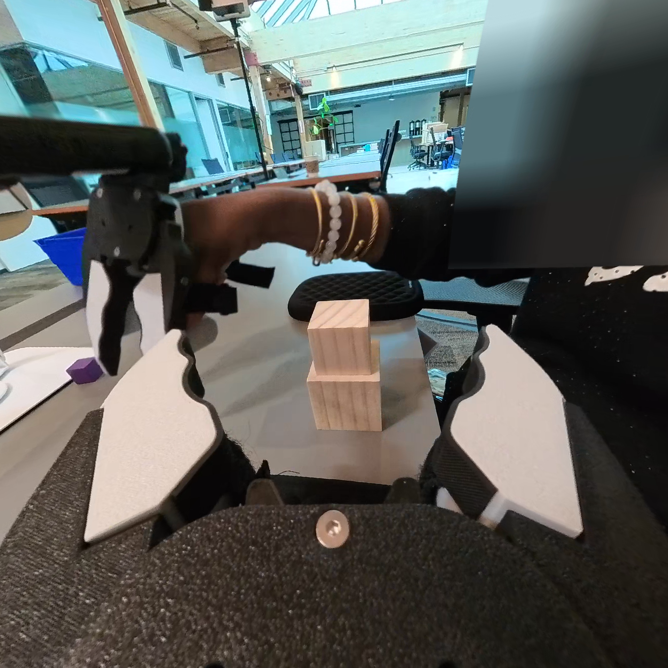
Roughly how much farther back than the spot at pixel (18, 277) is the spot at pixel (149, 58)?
147.9 cm
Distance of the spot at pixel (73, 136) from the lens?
14.3 cm
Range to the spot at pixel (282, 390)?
26.2 cm
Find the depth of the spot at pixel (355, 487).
16.9 cm
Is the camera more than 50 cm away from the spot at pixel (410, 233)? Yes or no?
No
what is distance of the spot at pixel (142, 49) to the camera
487.6 cm
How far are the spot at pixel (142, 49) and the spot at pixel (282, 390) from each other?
755.7 cm
